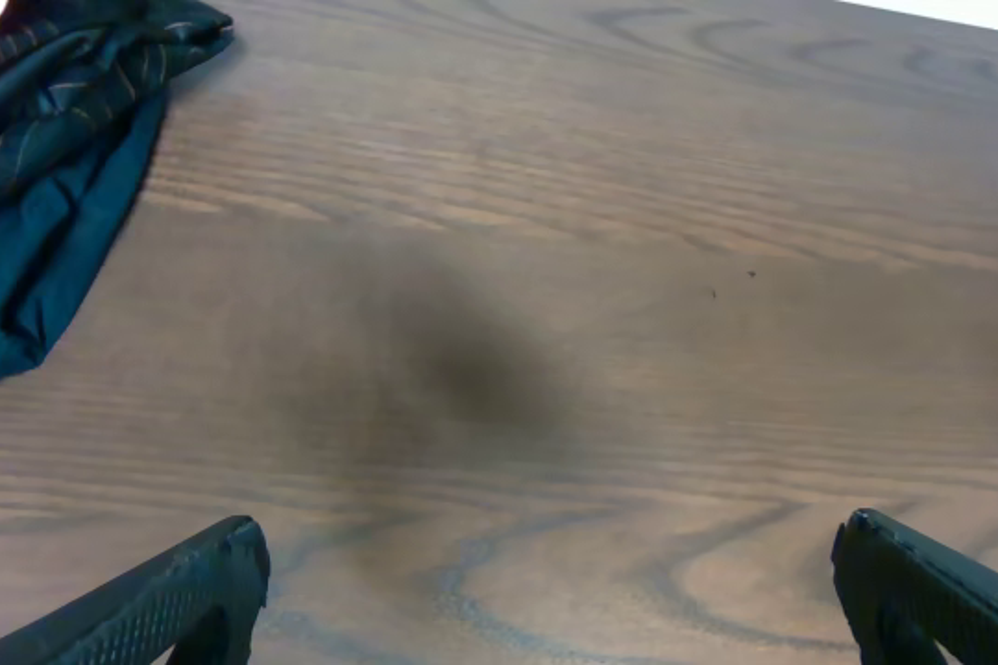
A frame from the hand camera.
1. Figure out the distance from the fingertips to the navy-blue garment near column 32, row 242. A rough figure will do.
0.34 m
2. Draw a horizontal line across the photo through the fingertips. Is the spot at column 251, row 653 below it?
yes
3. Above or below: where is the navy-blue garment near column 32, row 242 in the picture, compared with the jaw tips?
above
